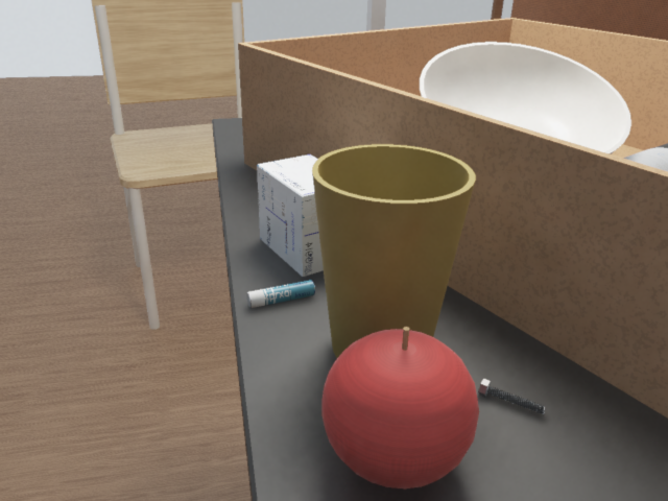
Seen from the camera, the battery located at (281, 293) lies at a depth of 38.4 centimeters.
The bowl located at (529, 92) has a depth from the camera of 55.1 centimeters.
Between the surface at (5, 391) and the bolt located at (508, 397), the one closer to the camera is the bolt located at (508, 397).
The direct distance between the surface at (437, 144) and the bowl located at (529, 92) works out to 21.7 centimeters.
